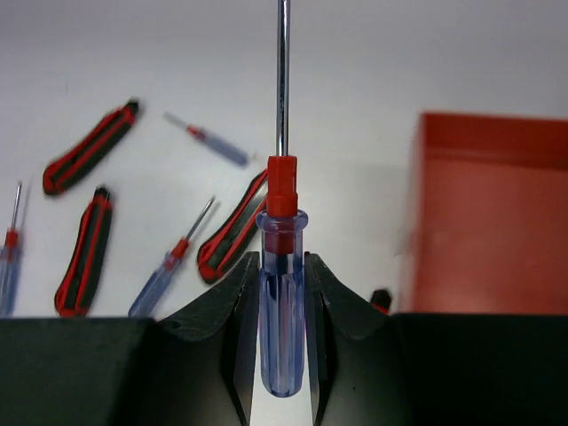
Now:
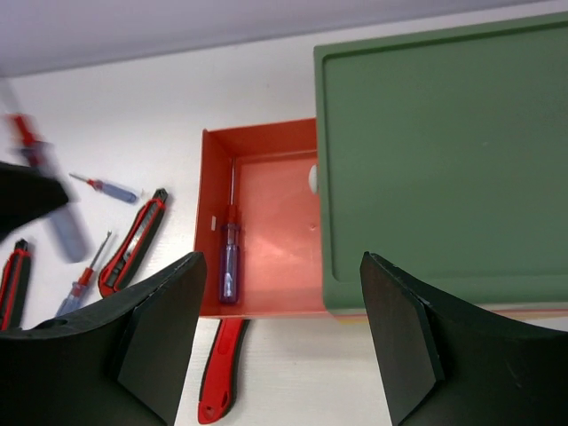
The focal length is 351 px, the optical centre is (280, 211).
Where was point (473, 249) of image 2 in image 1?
out of view
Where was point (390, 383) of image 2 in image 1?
on the gripper
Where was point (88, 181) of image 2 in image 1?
[187, 128]
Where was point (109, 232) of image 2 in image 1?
[212, 199]
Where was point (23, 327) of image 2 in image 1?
[101, 291]
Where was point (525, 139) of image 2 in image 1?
out of view
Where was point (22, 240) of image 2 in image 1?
[104, 188]
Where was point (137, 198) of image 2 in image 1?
[247, 161]
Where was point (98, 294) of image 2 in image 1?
[195, 273]
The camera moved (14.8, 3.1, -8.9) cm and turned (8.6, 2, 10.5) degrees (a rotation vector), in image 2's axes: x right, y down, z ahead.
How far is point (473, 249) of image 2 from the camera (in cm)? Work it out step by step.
Same point in image 1: out of view, so can't triangulate
Depth: about 18.6 cm
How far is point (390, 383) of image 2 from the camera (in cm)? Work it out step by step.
Same point in image 1: it moves with the camera, so can't triangulate
Depth: about 10.8 cm
